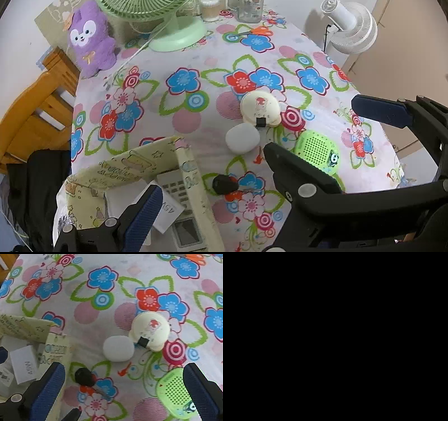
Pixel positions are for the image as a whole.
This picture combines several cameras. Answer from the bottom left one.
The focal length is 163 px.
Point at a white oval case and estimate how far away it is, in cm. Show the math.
Location: (118, 349)
Edges: (102, 350), (134, 347)
Apparent size = sqrt((134 - 102)^2 + (350 - 347)^2) = 32 px
Real size: about 5.6 cm
Depth = focal length * real size / apparent size = 163 * 5.6 / 32 = 28.5 cm
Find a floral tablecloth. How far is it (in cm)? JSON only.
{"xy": [104, 303], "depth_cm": 34.4}
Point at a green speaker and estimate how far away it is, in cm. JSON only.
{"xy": [174, 390], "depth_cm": 25.0}
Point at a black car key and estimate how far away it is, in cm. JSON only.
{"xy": [86, 377], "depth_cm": 26.6}
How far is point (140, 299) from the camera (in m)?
0.35
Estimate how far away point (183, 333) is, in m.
0.31
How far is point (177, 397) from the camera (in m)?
0.24
